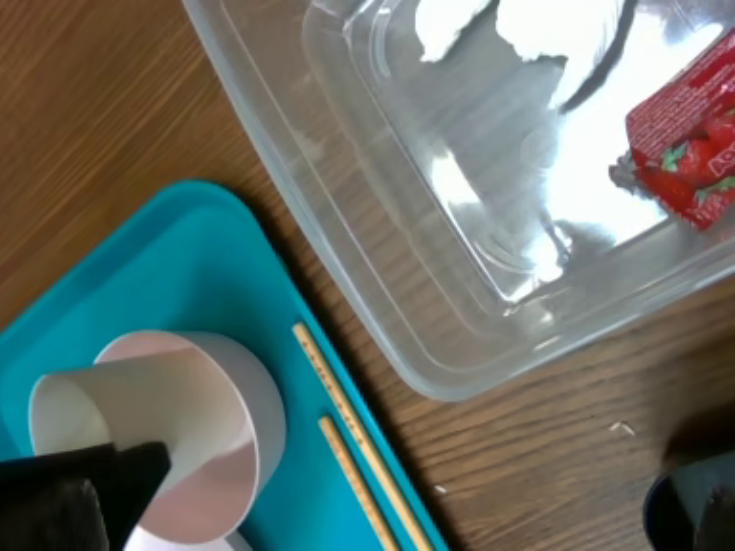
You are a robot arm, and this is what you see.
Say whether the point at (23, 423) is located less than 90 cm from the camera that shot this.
yes
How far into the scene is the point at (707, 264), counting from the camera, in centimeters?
~16.7 cm
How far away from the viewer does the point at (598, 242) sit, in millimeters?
~268 mm
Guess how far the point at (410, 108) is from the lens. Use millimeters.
~297 mm
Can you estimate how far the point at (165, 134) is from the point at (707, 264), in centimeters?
~30.2 cm
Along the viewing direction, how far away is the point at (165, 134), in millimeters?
~369 mm
